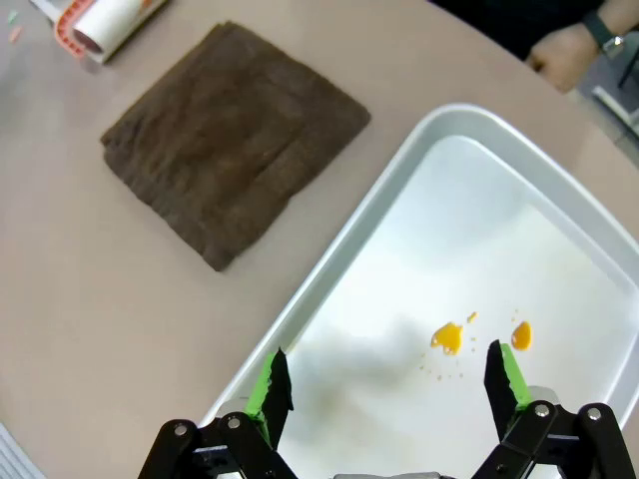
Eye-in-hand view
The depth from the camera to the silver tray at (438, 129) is 25.1 cm.
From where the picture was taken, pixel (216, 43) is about 27.3 cm away.
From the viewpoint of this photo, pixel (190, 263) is 25.3 cm away.
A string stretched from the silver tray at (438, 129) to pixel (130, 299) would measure 26.4 cm.
